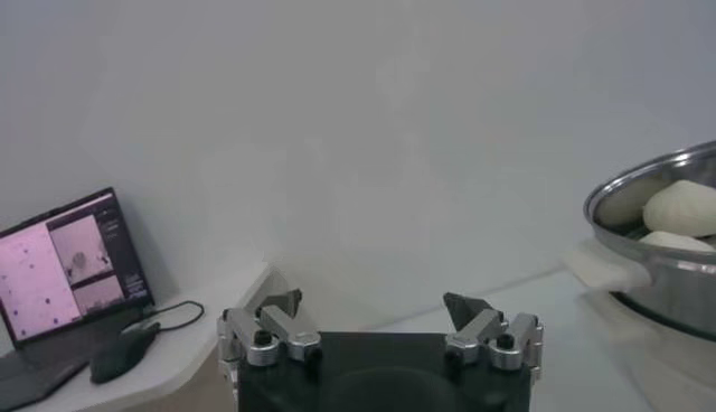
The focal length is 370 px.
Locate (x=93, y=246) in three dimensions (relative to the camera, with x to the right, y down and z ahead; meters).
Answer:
(-0.542, 0.080, 0.741)

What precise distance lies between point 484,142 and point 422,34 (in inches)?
8.61

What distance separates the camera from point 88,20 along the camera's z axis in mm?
680

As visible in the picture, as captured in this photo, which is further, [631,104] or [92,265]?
[92,265]

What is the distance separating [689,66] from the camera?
604mm

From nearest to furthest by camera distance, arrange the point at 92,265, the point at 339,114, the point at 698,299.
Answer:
the point at 698,299 → the point at 339,114 → the point at 92,265

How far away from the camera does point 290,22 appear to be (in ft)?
2.126

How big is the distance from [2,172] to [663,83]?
4.184ft

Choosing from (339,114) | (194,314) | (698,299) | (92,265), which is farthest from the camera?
(92,265)

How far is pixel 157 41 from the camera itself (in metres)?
0.677

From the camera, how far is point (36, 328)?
77.7cm

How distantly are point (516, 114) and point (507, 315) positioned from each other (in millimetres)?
349

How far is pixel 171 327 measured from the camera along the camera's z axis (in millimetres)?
576

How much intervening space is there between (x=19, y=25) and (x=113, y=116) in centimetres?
23.4

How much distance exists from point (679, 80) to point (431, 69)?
0.412 meters

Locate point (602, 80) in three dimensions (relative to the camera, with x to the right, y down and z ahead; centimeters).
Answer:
(41.4, -21.7, 62.2)

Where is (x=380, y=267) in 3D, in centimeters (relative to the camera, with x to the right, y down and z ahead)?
(4.2, 11.7, 72.6)

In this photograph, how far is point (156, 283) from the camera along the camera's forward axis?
2.557 ft

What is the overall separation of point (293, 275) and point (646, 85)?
720 millimetres

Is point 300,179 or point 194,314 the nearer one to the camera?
point 194,314

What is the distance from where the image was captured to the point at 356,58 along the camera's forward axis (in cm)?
65.1

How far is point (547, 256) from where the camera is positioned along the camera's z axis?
69.3 cm
